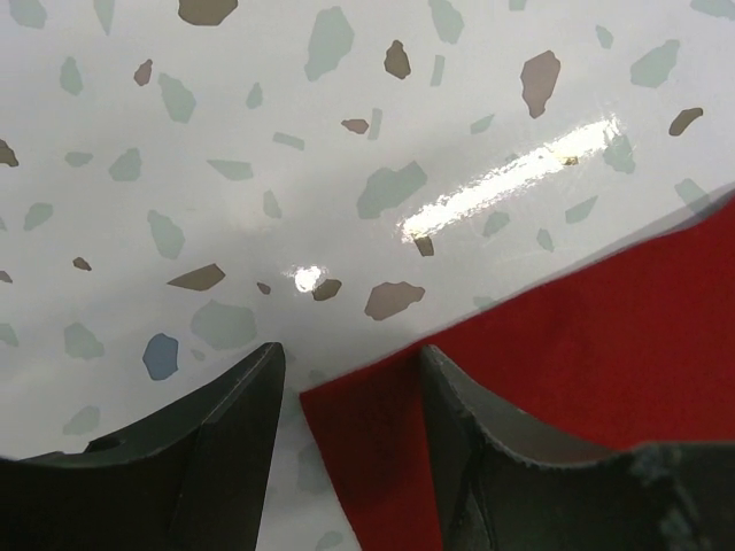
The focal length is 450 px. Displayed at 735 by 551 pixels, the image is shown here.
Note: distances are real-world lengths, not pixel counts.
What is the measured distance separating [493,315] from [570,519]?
11.1cm

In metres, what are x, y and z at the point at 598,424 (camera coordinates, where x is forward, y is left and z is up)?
(0.159, -0.080, -0.052)

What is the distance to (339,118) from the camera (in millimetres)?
149

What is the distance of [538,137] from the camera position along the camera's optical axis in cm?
15.3

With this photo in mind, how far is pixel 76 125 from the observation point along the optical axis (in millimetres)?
145

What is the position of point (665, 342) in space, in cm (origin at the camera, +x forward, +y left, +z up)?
(15.8, -10.4, -2.3)

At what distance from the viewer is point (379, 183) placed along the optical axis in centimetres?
15.1

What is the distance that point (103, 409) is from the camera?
150 mm

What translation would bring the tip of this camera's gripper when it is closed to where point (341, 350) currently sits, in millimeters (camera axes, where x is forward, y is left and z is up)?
(5, 3, 0)

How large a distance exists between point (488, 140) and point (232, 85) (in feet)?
0.287

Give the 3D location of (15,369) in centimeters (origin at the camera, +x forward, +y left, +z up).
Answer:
(14.8, 12.0, -3.0)

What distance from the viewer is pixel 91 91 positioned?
0.144 m

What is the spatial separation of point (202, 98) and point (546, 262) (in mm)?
128

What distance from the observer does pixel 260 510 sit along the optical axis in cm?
11.6

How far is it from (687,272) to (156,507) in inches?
6.84

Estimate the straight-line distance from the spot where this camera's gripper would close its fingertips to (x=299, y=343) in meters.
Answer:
0.018

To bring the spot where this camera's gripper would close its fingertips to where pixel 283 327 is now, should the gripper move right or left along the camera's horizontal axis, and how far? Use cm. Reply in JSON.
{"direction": "left", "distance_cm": 2.3}

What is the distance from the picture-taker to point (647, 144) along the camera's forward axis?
0.509 ft

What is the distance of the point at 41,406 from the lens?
149 millimetres

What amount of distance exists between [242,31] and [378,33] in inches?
1.76

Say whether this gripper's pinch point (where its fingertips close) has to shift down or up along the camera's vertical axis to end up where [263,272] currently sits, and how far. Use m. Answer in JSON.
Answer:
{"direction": "up", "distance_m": 0.027}

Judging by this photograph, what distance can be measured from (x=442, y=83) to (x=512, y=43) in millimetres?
28
